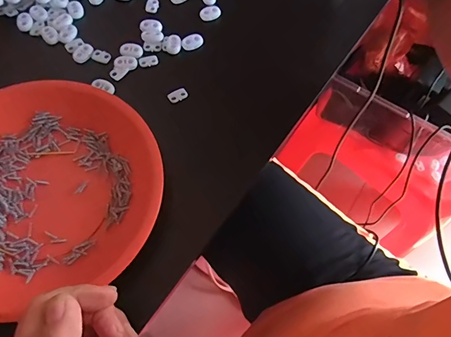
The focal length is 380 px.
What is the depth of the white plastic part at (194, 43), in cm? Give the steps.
Endpoints: (181, 42), (203, 42)
Physical size ≈ 2.3 cm
Size in pixels = 203 - 181 = 22 px
Depth = focal length × physical size / size in pixels = 380 × 2.3 / 22 = 39.7 cm
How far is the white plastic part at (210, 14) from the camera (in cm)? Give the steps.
Endpoints: (199, 13), (221, 13)
Physical size ≈ 2.4 cm
Size in pixels = 221 - 199 = 22 px
Depth = focal length × physical size / size in pixels = 380 × 2.4 / 22 = 41.5 cm
